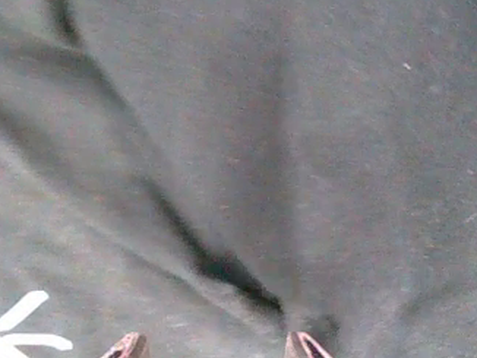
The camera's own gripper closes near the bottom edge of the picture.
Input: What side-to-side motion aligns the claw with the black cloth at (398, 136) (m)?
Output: Right 0.047 m.
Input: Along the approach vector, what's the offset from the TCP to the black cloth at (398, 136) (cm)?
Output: Roughly 3.9 cm.
